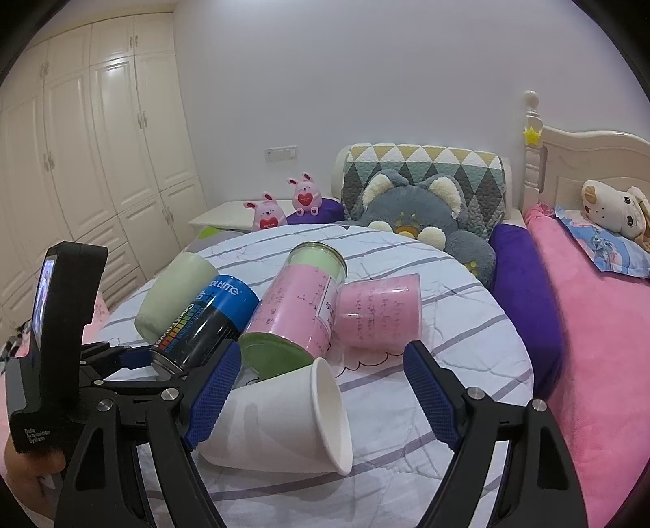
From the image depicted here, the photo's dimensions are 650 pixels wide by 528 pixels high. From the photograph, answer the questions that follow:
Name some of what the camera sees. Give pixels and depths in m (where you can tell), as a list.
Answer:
- white paper cup (284, 418): 0.109 m
- pink bed (601, 345)
- grey plush (423, 211): 0.759 m

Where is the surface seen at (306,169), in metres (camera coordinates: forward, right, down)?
(1.320, -0.080, -0.607)

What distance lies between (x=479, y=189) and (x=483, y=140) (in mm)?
267

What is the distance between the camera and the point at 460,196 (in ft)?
2.40

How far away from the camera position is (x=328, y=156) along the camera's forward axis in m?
1.21

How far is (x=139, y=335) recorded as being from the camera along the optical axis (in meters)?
0.27

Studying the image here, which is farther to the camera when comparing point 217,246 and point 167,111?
point 167,111

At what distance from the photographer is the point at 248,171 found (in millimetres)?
1546

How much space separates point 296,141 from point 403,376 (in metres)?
1.36

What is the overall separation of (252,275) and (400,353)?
236mm

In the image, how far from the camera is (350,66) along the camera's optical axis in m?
0.85

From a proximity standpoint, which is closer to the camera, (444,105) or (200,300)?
(200,300)

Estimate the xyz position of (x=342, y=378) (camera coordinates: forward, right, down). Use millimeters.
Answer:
(195, 18, 83)

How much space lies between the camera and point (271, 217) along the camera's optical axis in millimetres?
752

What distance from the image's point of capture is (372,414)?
0.16 m

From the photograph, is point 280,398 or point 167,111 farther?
point 167,111

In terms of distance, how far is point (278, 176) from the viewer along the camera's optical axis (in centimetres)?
144.7

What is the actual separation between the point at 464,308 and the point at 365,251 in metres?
0.17
